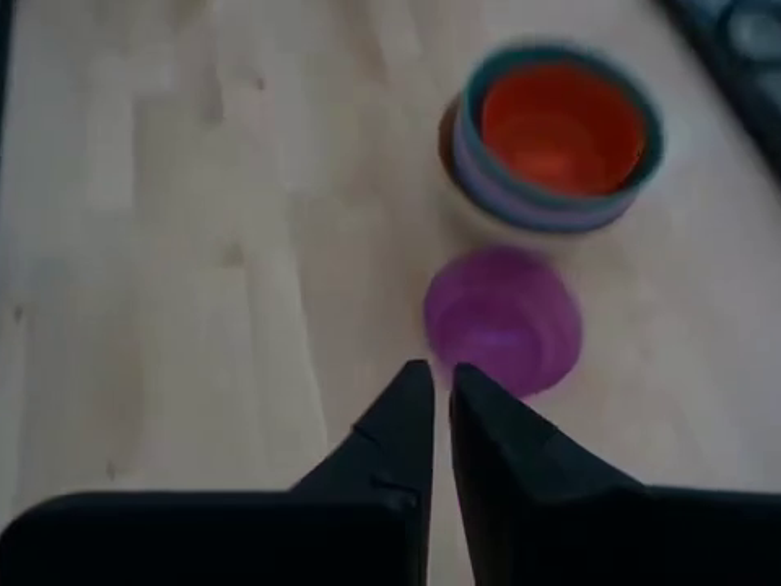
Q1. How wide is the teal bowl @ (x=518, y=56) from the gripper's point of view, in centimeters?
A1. 15 cm

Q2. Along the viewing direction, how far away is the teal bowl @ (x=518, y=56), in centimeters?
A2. 41 cm

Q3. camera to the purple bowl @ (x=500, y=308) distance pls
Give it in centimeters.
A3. 44 cm

